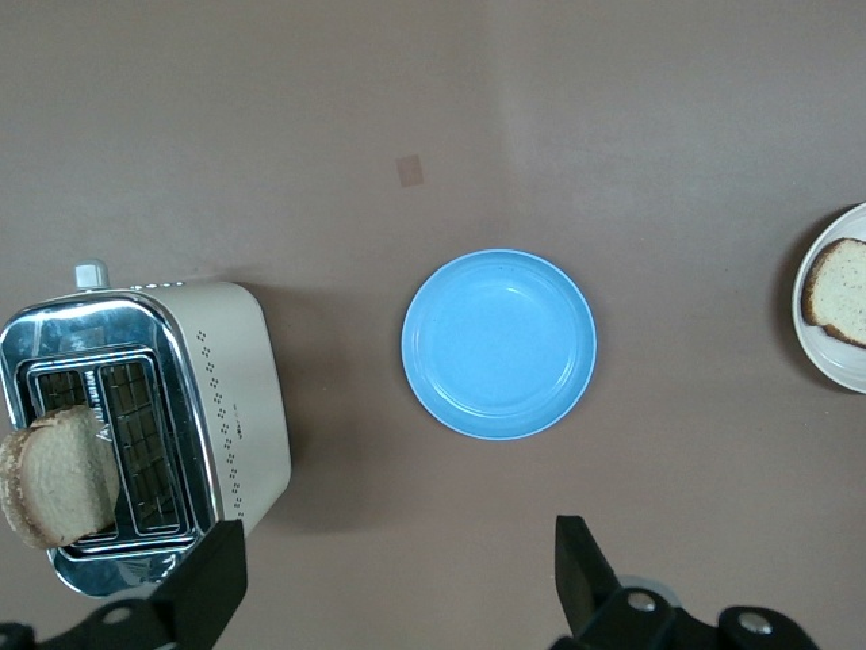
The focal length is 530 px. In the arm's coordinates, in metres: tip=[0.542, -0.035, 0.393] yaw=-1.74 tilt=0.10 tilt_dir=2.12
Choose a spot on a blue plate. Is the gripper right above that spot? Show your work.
Blue plate: pixel (497, 328)
Where the gripper would land: (455, 332)
Error right in the image ≈ 0.044 m
Error up in the image ≈ 0.004 m
Image right, in the arm's axes = (cos(yaw), sin(yaw)) = (cos(-1.74), sin(-1.74)) = (-0.168, -0.986)
Image up, in the arm's axes = (-sin(yaw), cos(yaw)) = (0.986, -0.168)
Move = error right × image right + error up × image up = 0.044 × (-0.168, -0.986) + 0.004 × (0.986, -0.168) = (-0.003, -0.044) m
Goal = tip + move = (0.542, -0.035) + (-0.003, -0.044) = (0.539, -0.079) m
Distance to move = √((-0.003)² + (-0.044)²) = 0.044 m
Lined up (within 0.02 m)? 0.044 ≥ 0.02, so no
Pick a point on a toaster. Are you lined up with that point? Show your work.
Toaster: pixel (169, 359)
Where the gripper would land: (455, 332)
Error right in the image ≈ -0.209 m
Error up in the image ≈ 0.008 m (as if seen from straight overhead; perspective puts the point's pixel below the landing spot)
Image right, in the arm's axes = (cos(yaw), sin(yaw)) = (cos(-1.74), sin(-1.74)) = (-0.168, -0.986)
Image up, in the arm's axes = (-sin(yaw), cos(yaw)) = (0.986, -0.168)
Move = error right × image right + error up × image up = -0.209 × (-0.168, -0.986) + 0.008 × (0.986, -0.168) = (0.043, 0.205) m
Goal = tip + move = (0.542, -0.035) + (0.043, 0.205) = (0.585, 0.170) m
Distance to move = √(0.043² + 0.205²) = 0.209 m
Lined up (within 0.02 m)? 0.209 ≥ 0.02, so no
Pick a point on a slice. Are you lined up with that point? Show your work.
Slice: pixel (58, 467)
Where the gripper would land: (455, 332)
Error right in the image ≈ -0.291 m
Error up in the image ≈ -0.071 m
Image right, in the arm's axes = (cos(yaw), sin(yaw)) = (cos(-1.74), sin(-1.74)) = (-0.168, -0.986)
Image up, in the arm's axes = (-sin(yaw), cos(yaw)) = (0.986, -0.168)
Move = error right × image right + error up × image up = -0.291 × (-0.168, -0.986) + (-0.071) × (0.986, -0.168) = (-0.021, 0.299) m
Goal = tip + move = (0.542, -0.035) + (-0.021, 0.299) = (0.521, 0.264) m
Distance to move = √((-0.021)² + 0.299²) = 0.300 m
Lined up (within 0.02 m)? 0.300 ≥ 0.02, so no
